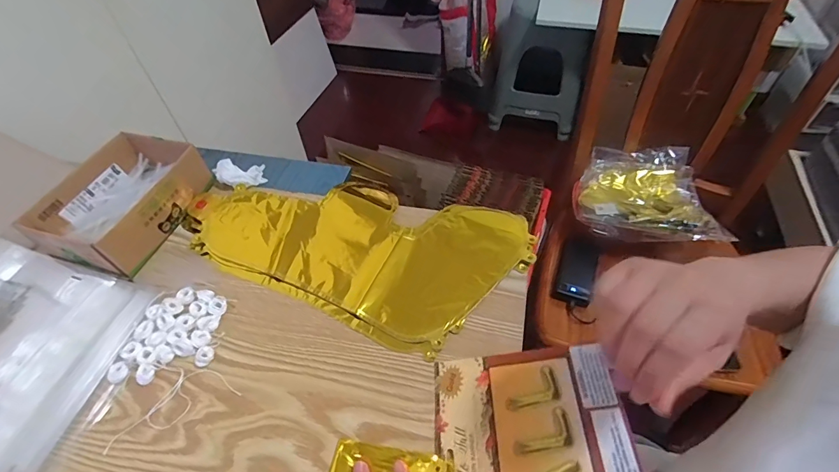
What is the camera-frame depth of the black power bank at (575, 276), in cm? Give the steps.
Edges: (585, 237), (568, 302)
Real span across the view: about 13.6 cm
Span in the image = sqrt((585 - 568)^2 + (302 - 237)^2) = 67 px
Focal length: about 410 px
Depth = focal length * real span / span in the image = 410 * 13.6 / 67 = 83.2 cm
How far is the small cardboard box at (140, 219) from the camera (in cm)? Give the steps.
Edges: (62, 259), (192, 145)
Real span across the view: about 22.8 cm
Span in the image = sqrt((192 - 62)^2 + (259 - 145)^2) = 173 px
Depth = focal length * real span / span in the image = 410 * 22.8 / 173 = 54.0 cm
